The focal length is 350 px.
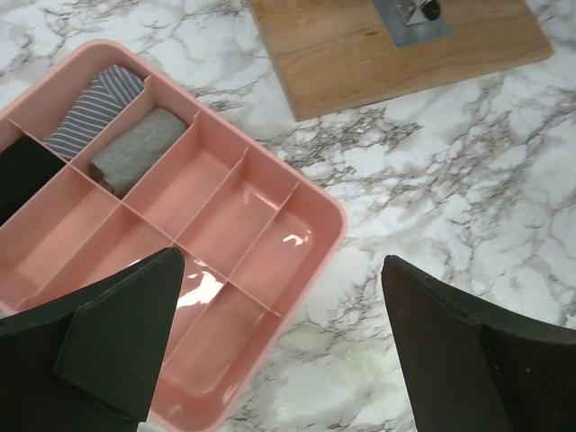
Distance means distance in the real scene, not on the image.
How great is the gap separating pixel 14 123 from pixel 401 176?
1.358 ft

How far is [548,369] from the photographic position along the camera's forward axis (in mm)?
57

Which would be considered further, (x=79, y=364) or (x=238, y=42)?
(x=238, y=42)

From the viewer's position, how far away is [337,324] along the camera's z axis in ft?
1.28

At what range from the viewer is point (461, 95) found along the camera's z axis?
0.51m

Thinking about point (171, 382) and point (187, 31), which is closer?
point (171, 382)

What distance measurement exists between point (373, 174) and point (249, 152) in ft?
0.57

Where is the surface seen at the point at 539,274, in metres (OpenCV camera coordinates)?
(0.325, 0.071, 0.455)

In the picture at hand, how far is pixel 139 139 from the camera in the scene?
0.35m

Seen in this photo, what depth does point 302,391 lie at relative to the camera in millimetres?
367

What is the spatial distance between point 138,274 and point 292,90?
384 mm

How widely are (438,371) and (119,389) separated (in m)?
0.09

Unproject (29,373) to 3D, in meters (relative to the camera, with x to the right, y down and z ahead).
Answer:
(-0.050, 0.029, 0.066)

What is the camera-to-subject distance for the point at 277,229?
40.1 centimetres

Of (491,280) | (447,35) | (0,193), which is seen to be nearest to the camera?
(0,193)

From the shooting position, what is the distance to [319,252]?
0.36 metres

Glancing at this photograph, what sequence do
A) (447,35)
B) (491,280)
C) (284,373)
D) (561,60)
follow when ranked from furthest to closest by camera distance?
(561,60) > (447,35) > (491,280) > (284,373)

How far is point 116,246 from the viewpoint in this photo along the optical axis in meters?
0.36

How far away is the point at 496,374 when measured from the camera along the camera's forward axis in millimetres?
72

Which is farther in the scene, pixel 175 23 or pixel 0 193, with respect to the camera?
pixel 175 23

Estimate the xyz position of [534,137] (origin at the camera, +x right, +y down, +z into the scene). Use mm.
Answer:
(358, -122, 511)

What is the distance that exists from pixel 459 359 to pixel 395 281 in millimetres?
45

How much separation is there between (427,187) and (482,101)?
0.17m
